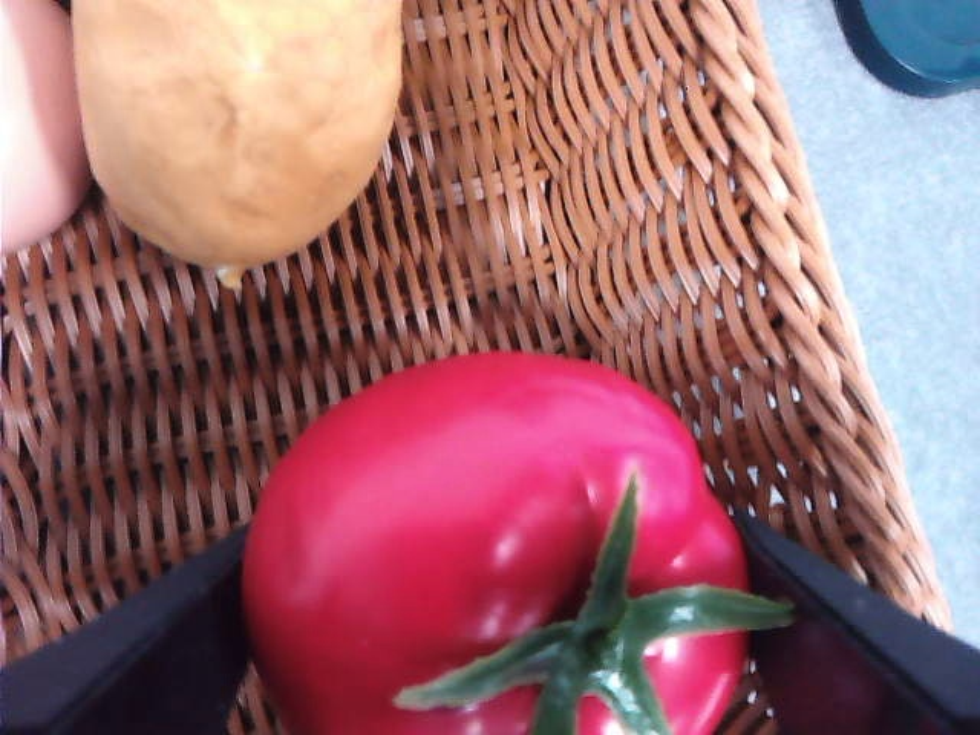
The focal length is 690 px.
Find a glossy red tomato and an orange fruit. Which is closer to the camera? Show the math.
Glossy red tomato: pixel (461, 506), depth ≈ 8.5 cm
Orange fruit: pixel (230, 107), depth ≈ 11.2 cm
Comparison: 8.5 < 11.2
Closer to the camera: glossy red tomato
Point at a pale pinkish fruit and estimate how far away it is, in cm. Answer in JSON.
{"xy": [29, 123], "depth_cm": 13.1}
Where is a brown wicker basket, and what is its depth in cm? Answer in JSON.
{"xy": [611, 201], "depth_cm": 15.6}
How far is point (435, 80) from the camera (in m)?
0.177
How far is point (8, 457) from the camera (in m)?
0.152
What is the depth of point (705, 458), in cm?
14.7
